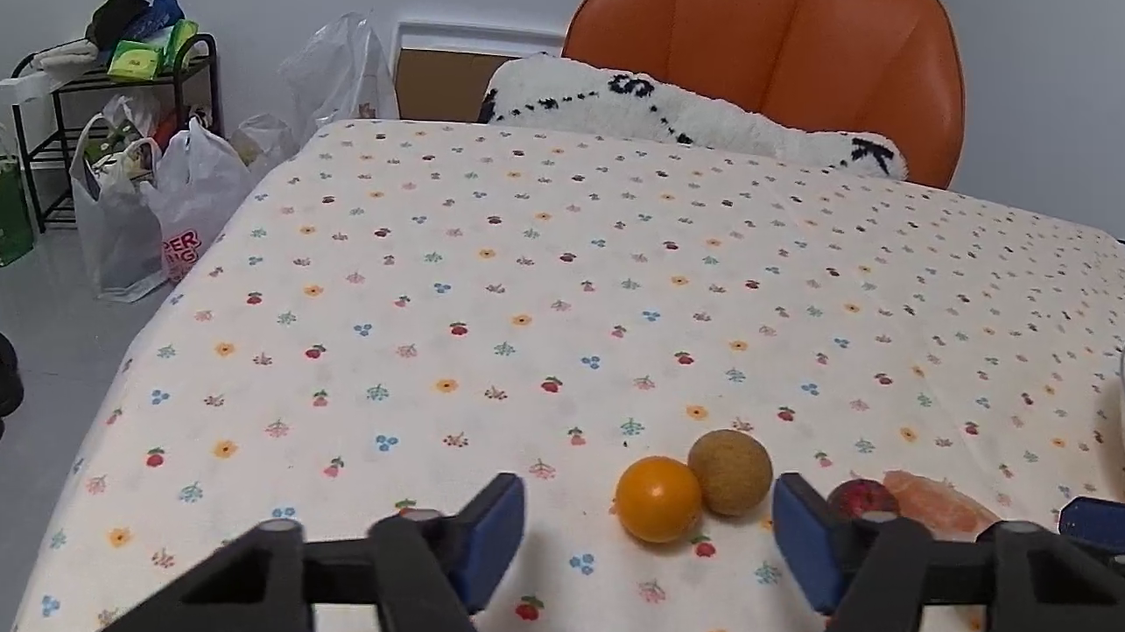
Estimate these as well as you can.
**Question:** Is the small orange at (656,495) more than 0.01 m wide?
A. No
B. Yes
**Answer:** B

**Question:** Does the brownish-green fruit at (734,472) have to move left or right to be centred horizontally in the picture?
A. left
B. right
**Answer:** A

